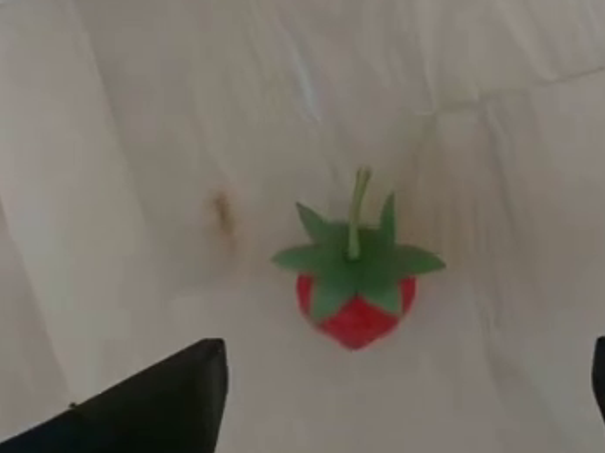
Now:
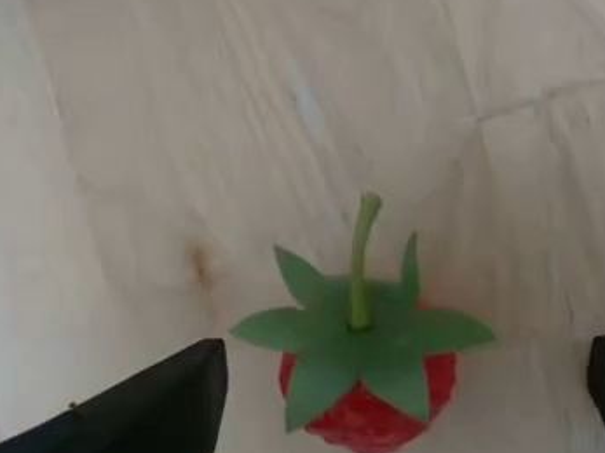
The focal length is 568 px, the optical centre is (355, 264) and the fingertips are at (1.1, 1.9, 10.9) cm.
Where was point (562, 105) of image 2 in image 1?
[493, 107]
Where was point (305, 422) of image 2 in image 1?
[317, 323]
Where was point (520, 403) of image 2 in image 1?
[456, 308]
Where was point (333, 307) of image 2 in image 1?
[335, 244]
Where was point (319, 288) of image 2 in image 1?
[326, 231]
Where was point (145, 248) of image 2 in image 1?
[178, 196]
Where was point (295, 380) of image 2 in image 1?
[317, 292]
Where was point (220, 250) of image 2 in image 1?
[239, 198]
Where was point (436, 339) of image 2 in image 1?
[406, 267]
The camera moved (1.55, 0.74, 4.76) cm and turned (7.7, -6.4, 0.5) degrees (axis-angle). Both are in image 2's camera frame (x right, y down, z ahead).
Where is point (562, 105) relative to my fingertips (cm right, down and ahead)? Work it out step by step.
In image 1: (493, 107)
Lens distortion: small
Corrected for the turn = (493, 107) rotated by (-7.7, 6.4, -0.5) degrees = (556, 181)
Parallax in y = 181 - 105 = 76 px
Pixels from centre = 181 - 264 = -83 px
Depth = (focal length · move down - pixels from centre · move ahead) / parallax = (568 · 0.74 - (-83) · 4.76) / 76 = (420.32 - (-395.08)) / 76 = 815.4 / 76 = 10.7 cm
Right of the camera = (x - centre x) · depth / focal length = (562 - 355) · 10.7 / 568 = 3.9 cm
Down from the camera = (y - centre y) · depth / focal length = (105 - 264) · 10.7 / 568 = -3.0 cm
Offset = (right, down, depth) - fingertips = (3.9, -3.0, 10.7) - (1.1, 1.9, 10.9) = (2.8, -4.9, -0.2) cm
Between the fingers? no
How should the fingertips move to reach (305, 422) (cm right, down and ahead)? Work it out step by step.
In image 1: (317, 323)
Lens distortion: small
Corrected for the turn = (317, 323) rotated by (-7.7, 6.4, -0.5) degrees = (381, 402)
Parallax in x = 381 - 305 = 76 px
Pixels from centre = 381 - 355 = 26 px
Depth = (focal length · move right - pixels from centre · move ahead) / parallax = (568 · 1.55 - 26 · 4.76) / 76 = (880.4 - 123.76) / 76 = 756.64 / 76 = 10.0 cm
Right of the camera = (x - centre x) · depth / focal length = (305 - 355) · 10.0 / 568 = -0.9 cm
Down from the camera = (y - centre y) · depth / focal length = (422 - 264) · 10.0 / 568 = 2.8 cm
Offset = (right, down, depth) - fingertips = (-0.9, 2.8, 10.0) - (1.1, 1.9, 10.9) = (-2.0, 0.9, -0.9) cm
Between the fingers? yes
